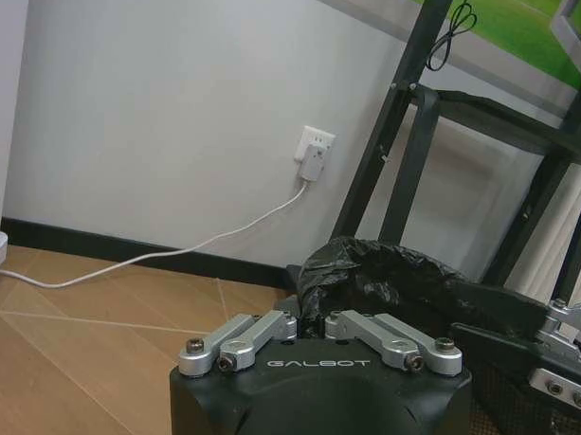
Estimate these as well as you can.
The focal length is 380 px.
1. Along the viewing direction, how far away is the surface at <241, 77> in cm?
80.5 cm
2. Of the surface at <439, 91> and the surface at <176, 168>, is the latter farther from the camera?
yes
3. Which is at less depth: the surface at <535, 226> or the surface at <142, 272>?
the surface at <142, 272>
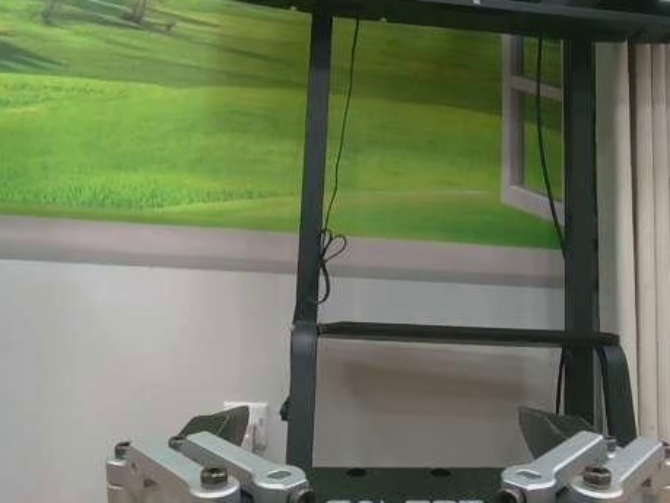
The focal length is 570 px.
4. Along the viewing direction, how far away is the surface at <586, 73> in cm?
111.8 cm
